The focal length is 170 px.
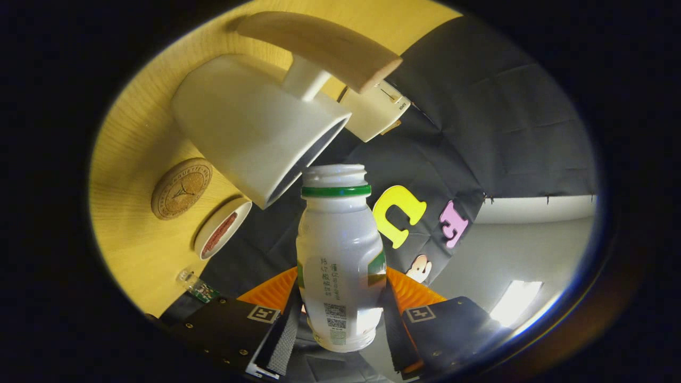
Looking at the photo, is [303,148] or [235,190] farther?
[235,190]

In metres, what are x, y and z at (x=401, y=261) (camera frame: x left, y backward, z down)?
(-0.335, -0.933, 0.433)

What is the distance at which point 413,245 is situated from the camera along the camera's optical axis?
96.4 centimetres

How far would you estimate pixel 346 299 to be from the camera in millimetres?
90

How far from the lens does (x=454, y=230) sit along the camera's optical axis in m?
1.126

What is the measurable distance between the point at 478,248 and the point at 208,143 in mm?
2118

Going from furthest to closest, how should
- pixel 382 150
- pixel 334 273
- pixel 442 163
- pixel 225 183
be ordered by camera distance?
pixel 442 163 > pixel 382 150 > pixel 225 183 > pixel 334 273

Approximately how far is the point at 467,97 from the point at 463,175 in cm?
73.4

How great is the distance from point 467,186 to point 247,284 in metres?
1.665

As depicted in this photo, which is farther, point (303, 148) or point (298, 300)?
point (298, 300)

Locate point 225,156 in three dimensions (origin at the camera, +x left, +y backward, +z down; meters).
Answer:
(0.054, -0.063, -0.022)

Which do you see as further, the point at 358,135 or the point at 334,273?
the point at 358,135

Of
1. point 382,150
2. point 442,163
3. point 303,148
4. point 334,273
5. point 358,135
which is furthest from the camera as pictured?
point 442,163

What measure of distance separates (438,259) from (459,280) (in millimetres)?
633

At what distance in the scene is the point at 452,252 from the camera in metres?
1.128

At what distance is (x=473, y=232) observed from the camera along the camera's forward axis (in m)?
1.581

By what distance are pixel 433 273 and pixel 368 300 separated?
1.269 metres

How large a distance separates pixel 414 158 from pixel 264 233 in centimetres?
92.9

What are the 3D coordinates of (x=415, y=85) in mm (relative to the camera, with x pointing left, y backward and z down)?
(-389, -710, -715)

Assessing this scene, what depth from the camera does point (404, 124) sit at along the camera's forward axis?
3.028 ft

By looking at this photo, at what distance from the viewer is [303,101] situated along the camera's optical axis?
0.205ft

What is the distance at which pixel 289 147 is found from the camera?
6.2cm

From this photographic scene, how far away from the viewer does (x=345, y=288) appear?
89 millimetres
